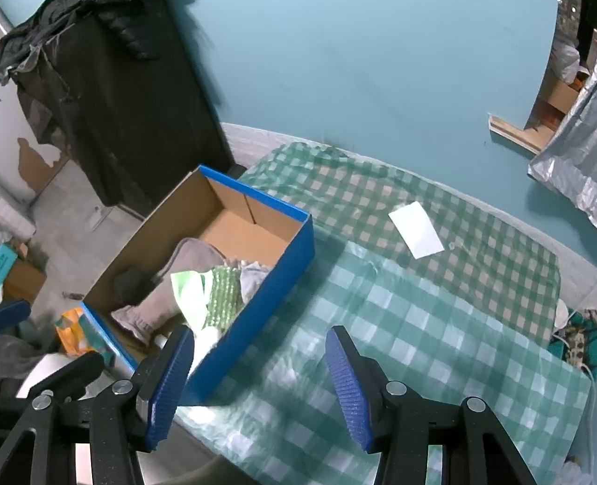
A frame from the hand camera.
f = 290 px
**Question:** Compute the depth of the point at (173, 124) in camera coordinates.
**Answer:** Estimated at 935 mm.

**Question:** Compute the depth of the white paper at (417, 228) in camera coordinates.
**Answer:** Estimated at 843 mm.

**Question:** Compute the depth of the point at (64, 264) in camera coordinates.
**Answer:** Estimated at 1380 mm.

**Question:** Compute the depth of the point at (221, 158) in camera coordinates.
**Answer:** Estimated at 1270 mm.

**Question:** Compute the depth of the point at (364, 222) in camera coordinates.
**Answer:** Estimated at 903 mm.

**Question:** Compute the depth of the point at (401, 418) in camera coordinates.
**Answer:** Estimated at 68 mm.

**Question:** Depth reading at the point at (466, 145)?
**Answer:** Somewhere near 703 mm.

